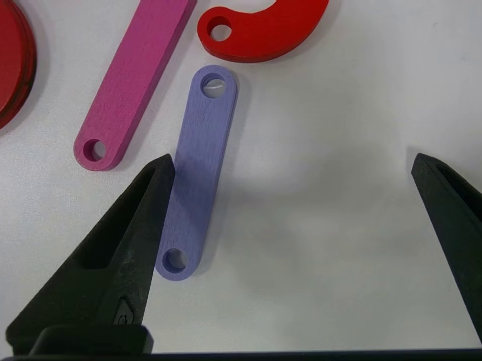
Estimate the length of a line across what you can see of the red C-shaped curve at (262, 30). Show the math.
Physical size ≈ 4.8 cm
Opposite edges: (199, 38), (316, 25)
Size in pixels = sqrt((316 - 199)^2 + (38 - 25)^2) = 118 px
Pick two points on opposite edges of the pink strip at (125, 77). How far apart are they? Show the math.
Physical size ≈ 2.0 cm
Opposite edges: (108, 69), (153, 90)
Size in pixels = sqrt((153 - 108)^2 + (90 - 69)^2) = 50 px
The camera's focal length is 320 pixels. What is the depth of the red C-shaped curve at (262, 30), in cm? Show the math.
Distance = focal length * physical size / size in pixels = 320 * 4.8 / 118 = 13.0 cm
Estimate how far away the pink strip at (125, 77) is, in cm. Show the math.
Distance = focal length * physical size / size in pixels = 320 * 2.0 / 50 = 12.8 cm
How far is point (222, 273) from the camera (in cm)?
13.5
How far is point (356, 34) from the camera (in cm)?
13.6
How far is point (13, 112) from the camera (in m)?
0.134
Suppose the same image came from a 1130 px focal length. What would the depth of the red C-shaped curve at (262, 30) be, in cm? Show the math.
Distance = focal length * physical size / size in pixels = 1130 * 4.8 / 118 = 46.0 cm
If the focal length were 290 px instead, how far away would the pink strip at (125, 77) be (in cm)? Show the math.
Distance = focal length * physical size / size in pixels = 290 * 2.0 / 50 = 11.6 cm
